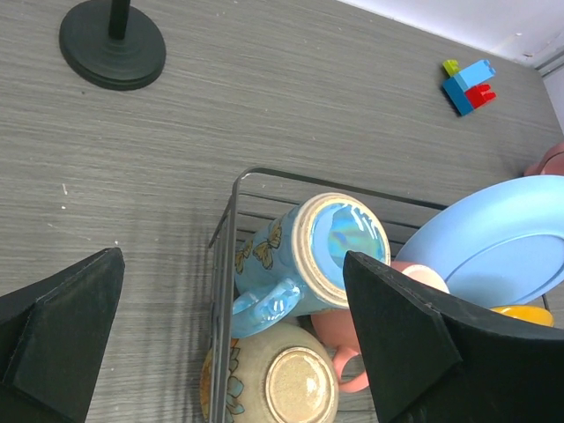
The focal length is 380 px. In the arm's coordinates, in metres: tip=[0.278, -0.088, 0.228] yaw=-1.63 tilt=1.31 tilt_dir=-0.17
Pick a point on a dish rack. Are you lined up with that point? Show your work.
Dish rack: pixel (232, 233)
Spot straight below the gripper: (142, 326)
Error right in the image ≈ 0.037 m
Error up in the image ≈ 0.050 m
Image right, in the arm's axes = (cos(yaw), sin(yaw)) = (cos(-1.63), sin(-1.63)) = (-0.059, -0.998)
Image up, in the arm's axes = (-sin(yaw), cos(yaw)) = (0.998, -0.059)
Move = error right × image right + error up × image up = 0.037 × (-0.059, -0.998) + 0.050 × (0.998, -0.059) = (0.048, -0.040) m
New position = tip + move = (0.278, -0.088) + (0.048, -0.040) = (0.326, -0.128) m
Distance to move = √(0.048² + (-0.040)²) = 0.062 m
Lined up (within 0.02 m)? 0.062 ≥ 0.02, so no
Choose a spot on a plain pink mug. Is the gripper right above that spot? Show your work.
Plain pink mug: pixel (333, 322)
Spot straight below the gripper: (142, 326)
Error right in the image ≈ 0.155 m
Error up in the image ≈ 0.003 m
Image right, in the arm's axes = (cos(yaw), sin(yaw)) = (cos(-1.63), sin(-1.63)) = (-0.059, -0.998)
Image up, in the arm's axes = (-sin(yaw), cos(yaw)) = (0.998, -0.059)
Move = error right × image right + error up × image up = 0.155 × (-0.059, -0.998) + 0.003 × (0.998, -0.059) = (-0.006, -0.155) m
New position = tip + move = (0.278, -0.088) + (-0.006, -0.155) = (0.272, -0.243) m
Distance to move = √((-0.006)² + (-0.155)²) = 0.155 m
Lined up (within 0.02 m)? 0.155 ≥ 0.02, so no
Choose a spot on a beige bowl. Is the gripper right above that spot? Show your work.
Beige bowl: pixel (281, 374)
Spot straight below the gripper: (142, 326)
Error right in the image ≈ 0.090 m
Error up in the image ≈ -0.040 m
Image right, in the arm's axes = (cos(yaw), sin(yaw)) = (cos(-1.63), sin(-1.63)) = (-0.059, -0.998)
Image up, in the arm's axes = (-sin(yaw), cos(yaw)) = (0.998, -0.059)
Move = error right × image right + error up × image up = 0.090 × (-0.059, -0.998) + (-0.040) × (0.998, -0.059) = (-0.045, -0.087) m
New position = tip + move = (0.278, -0.088) + (-0.045, -0.087) = (0.233, -0.175) m
Distance to move = √((-0.045)² + (-0.087)²) = 0.098 m
Lined up (within 0.02 m)? 0.098 ≥ 0.02, so no
